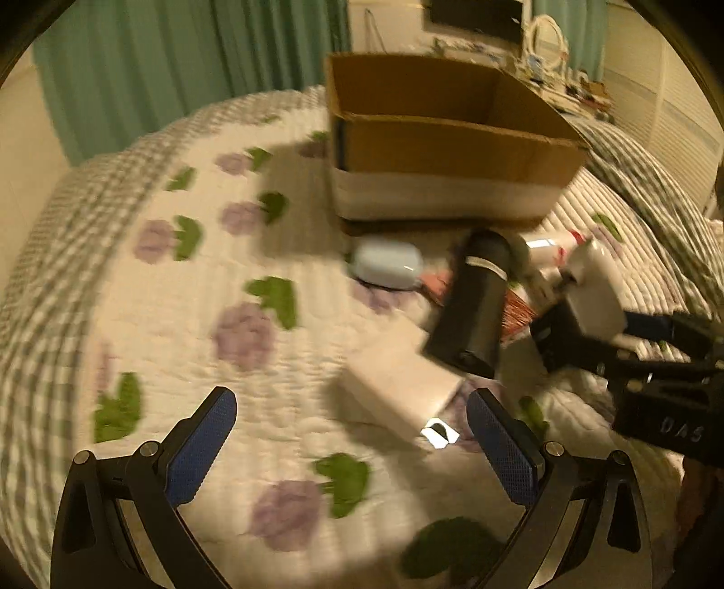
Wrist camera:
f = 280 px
Input: Looking at this photo, what's the depth of the long black box located at x=475, y=303 (m)? No need to be exact. Digits only.
Output: 0.15
Input: What's the depth to the pale blue case located at x=388, y=265 (m)? No need to be exact. Digits only.
Output: 0.19
Input: For the log: distance between the flat white box located at x=402, y=389 and the quilt located at x=203, y=317 (m)? No need to be exact. Digits only.
Output: 0.13
Input: Say the depth of the open cardboard box located at x=452, y=150. I need it in m. No need to be exact. Digits only.
Output: 0.15
Input: Camera-to-flat white box located at x=402, y=389 range (m)? No need to be exact. Digits only.
Output: 0.13
Input: If you measured from the camera, would the spot at pixel x=130, y=310 or the spot at pixel x=222, y=263 be closer?
Output: spot at pixel x=130, y=310
Input: Depth check: which is nearer the camera, the spot at pixel x=587, y=348 or the spot at pixel x=209, y=279?
Output: spot at pixel x=587, y=348
Input: Give the depth of the quilt located at x=203, y=317 relative to the camera. I need it in m. No need to be exact. Digits only.
Output: 0.16
